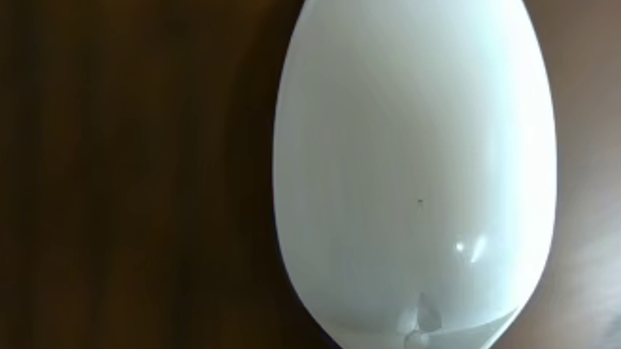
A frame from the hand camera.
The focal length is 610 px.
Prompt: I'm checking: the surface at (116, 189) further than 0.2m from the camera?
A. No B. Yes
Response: A

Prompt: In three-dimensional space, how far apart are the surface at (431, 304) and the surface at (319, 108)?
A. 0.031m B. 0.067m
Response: A

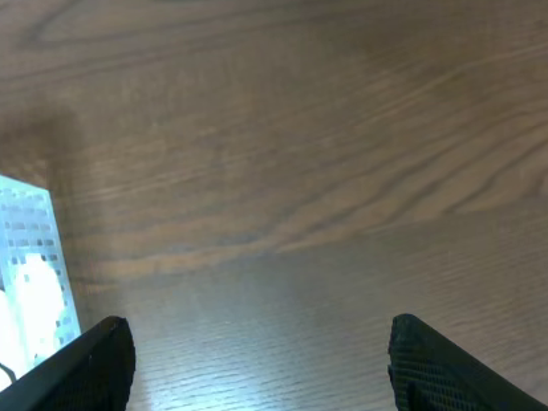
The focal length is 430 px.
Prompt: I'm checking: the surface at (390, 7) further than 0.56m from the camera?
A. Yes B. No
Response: B

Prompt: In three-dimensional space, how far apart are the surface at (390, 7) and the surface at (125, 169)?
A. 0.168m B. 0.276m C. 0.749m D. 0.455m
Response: B

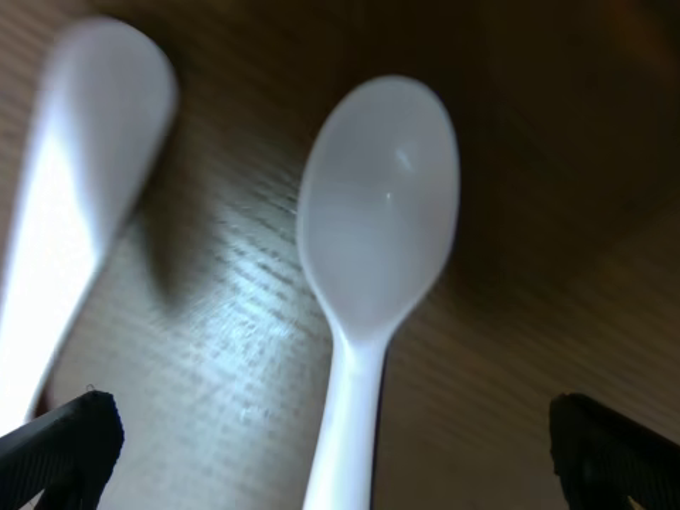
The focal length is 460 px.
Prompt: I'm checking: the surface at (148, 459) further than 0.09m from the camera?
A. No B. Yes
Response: B

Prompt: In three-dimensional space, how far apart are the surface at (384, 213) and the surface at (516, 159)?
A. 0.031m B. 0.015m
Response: A

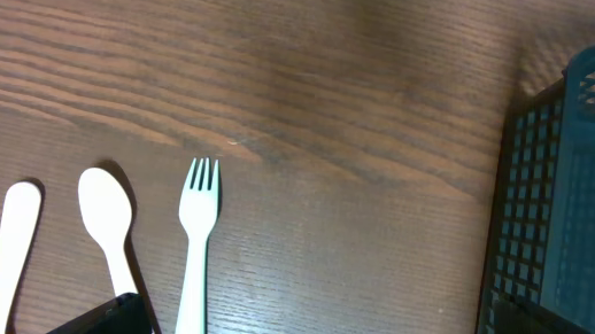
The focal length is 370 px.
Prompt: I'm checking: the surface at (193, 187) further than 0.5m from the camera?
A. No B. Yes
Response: A

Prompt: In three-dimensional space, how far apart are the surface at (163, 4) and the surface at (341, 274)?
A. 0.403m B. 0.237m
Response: B

